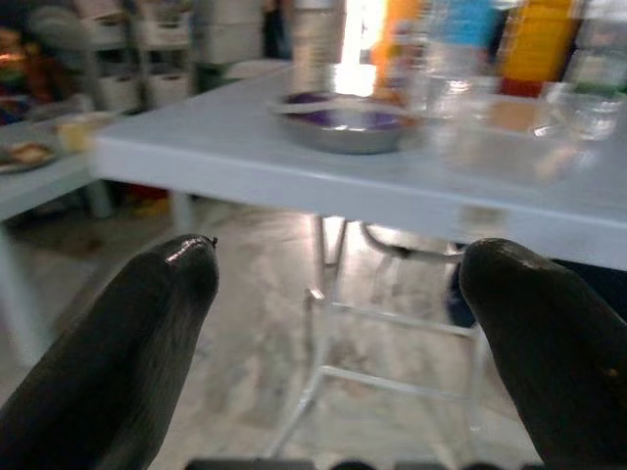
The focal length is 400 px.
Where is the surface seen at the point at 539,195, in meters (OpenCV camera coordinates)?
(0.186, -0.033, 0.331)

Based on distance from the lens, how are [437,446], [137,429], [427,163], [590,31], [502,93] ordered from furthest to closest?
[437,446] → [502,93] → [590,31] → [427,163] → [137,429]

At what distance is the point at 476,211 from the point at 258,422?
0.79 metres

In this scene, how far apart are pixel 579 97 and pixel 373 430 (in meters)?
0.76

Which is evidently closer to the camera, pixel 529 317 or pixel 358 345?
pixel 529 317

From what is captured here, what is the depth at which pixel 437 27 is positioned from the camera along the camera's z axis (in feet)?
1.64

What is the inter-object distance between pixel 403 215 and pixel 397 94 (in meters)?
0.20

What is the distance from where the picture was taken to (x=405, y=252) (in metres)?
0.77

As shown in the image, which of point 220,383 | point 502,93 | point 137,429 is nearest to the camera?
point 137,429

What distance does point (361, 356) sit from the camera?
1.06m

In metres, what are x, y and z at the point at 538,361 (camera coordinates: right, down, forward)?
(0.041, 0.023, 0.073)

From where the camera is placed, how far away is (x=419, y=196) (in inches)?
13.07

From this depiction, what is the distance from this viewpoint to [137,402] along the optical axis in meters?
0.06

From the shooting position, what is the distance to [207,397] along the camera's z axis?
96.0 centimetres

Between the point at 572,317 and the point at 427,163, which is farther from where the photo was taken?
the point at 427,163

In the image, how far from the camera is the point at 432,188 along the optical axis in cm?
33.4

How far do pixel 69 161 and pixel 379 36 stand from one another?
0.86m

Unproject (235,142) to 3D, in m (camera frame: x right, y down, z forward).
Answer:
(-0.084, -0.094, 0.404)

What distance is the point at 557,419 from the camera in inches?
2.70

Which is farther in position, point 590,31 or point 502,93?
point 502,93

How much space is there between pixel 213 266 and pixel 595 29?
22.34 inches

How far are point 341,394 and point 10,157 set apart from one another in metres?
0.99

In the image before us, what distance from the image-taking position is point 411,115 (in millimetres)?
421
